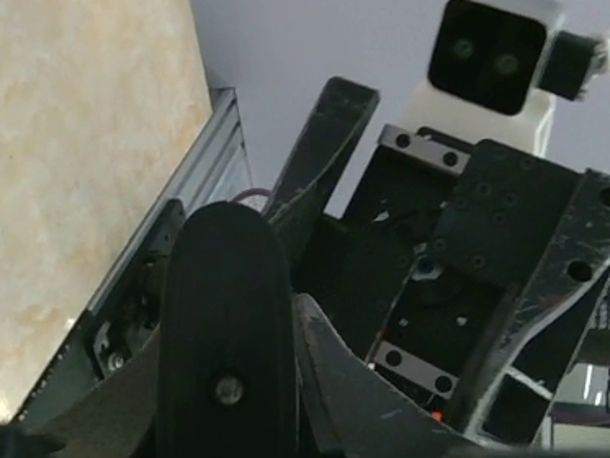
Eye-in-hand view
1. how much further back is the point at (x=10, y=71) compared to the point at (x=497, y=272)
17.4 centimetres
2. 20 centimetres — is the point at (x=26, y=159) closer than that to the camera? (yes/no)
no
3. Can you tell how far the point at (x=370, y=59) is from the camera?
78.1 centimetres
